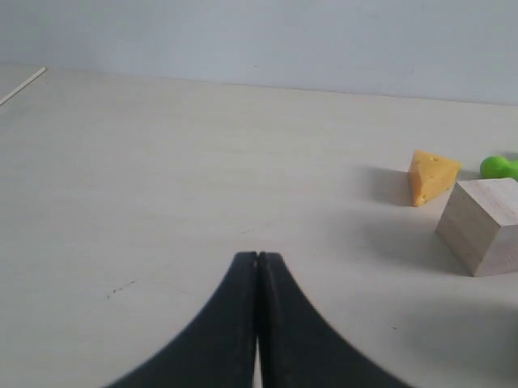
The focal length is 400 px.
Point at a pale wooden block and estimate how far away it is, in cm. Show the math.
Location: (484, 225)
Edge pixels: (477, 179), (477, 276)
Span in pixels = 276 - 179 = 97 px
Real span ~ 8.4 cm
Distance from the camera = focal length * real span / span in pixels = 400 * 8.4 / 97 = 34.6 cm
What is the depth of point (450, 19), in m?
0.605
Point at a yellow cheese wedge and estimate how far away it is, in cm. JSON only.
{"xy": [431, 176], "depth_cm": 41.4}
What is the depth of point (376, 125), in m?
0.578
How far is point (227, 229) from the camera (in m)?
0.378
